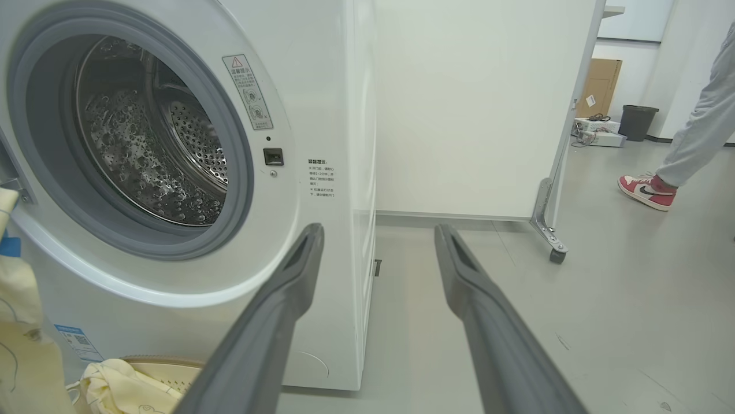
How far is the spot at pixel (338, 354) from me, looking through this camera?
Roughly 47.5 cm.
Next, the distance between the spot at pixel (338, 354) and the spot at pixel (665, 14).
~371.5 cm
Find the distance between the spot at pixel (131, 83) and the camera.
Approximately 55.0 cm.
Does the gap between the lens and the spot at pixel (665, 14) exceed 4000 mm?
No.
